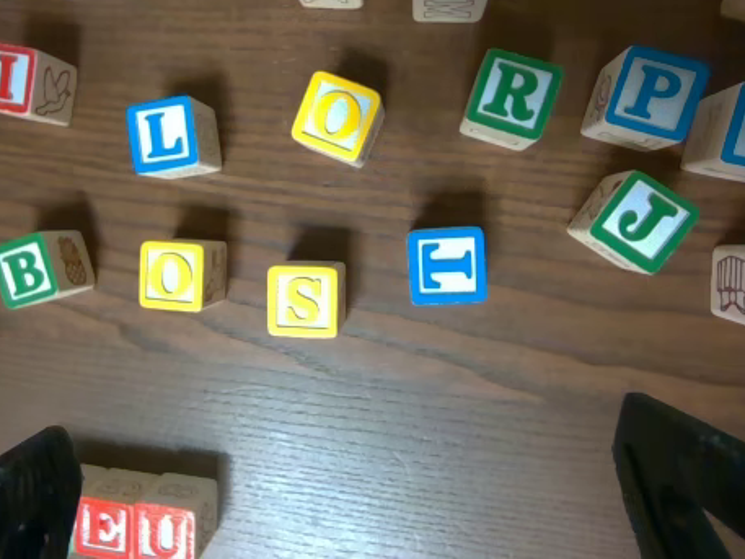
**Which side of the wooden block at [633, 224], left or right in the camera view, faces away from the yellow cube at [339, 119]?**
right

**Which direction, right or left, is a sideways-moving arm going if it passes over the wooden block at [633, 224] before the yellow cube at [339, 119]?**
left

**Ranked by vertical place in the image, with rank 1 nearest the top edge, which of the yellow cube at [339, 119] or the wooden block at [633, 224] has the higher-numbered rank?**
the wooden block

